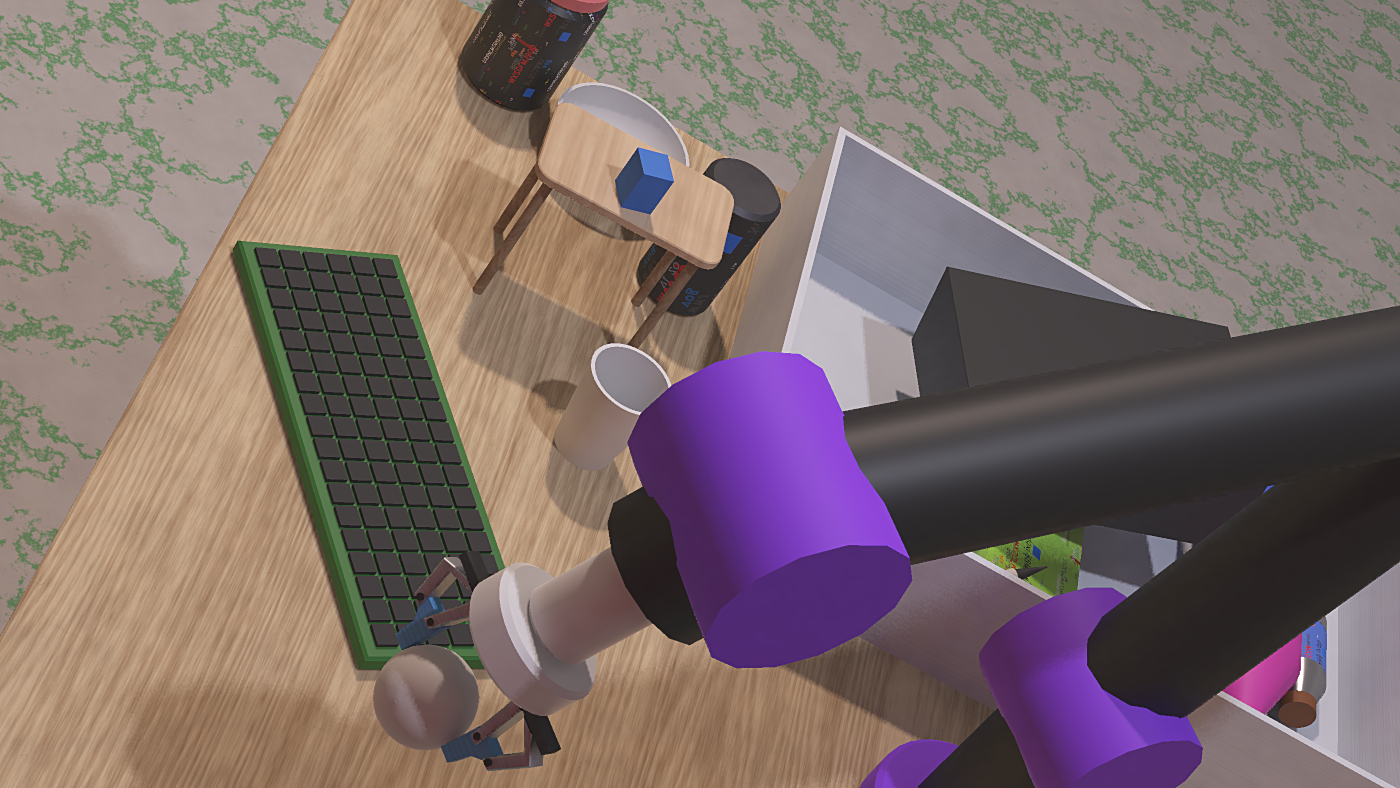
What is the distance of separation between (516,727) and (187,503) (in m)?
0.262

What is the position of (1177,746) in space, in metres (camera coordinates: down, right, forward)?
(0.227, 0.307, 1.716)

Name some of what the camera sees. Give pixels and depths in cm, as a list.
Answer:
- keyboard (368,436): 184.2 cm
- block (644,180): 193.1 cm

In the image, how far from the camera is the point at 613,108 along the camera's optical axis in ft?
7.257

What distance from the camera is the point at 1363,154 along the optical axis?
15.112 ft

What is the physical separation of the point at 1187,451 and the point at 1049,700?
36.3 centimetres

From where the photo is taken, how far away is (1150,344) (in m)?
2.133

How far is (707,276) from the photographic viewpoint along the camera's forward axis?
2087 mm

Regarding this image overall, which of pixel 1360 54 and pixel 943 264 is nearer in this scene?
pixel 943 264

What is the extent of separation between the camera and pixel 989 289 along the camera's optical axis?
6.957 ft

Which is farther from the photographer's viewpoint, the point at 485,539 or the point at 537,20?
the point at 537,20

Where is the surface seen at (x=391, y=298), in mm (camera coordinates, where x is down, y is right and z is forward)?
(-70, -225, 1942)

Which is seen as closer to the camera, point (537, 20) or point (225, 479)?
point (225, 479)

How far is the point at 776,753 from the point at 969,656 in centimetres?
19.2

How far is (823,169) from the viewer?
215.8 centimetres

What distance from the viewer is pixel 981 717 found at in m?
1.998

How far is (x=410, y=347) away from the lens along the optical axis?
1920 mm

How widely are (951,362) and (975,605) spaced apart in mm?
219
